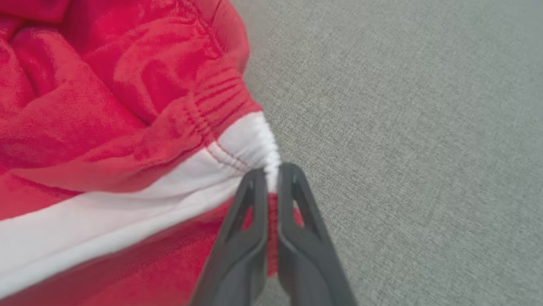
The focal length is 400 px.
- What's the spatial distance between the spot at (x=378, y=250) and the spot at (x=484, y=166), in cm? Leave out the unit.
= 7.4
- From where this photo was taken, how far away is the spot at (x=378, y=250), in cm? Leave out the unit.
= 17.1
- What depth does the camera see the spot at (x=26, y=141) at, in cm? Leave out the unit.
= 13.8
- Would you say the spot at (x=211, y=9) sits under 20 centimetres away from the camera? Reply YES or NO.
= YES
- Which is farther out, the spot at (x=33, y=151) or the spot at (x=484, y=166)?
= spot at (x=484, y=166)
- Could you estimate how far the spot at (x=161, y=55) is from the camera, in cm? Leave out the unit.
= 14.9
